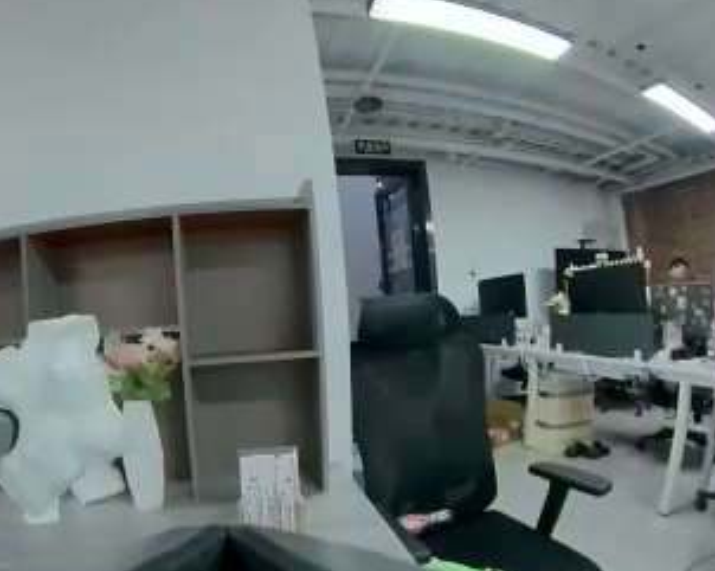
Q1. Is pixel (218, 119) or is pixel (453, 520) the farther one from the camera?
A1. Pixel (453, 520).

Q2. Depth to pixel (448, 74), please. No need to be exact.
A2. Approximately 283 cm.

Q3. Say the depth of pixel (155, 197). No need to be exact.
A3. Approximately 70 cm.

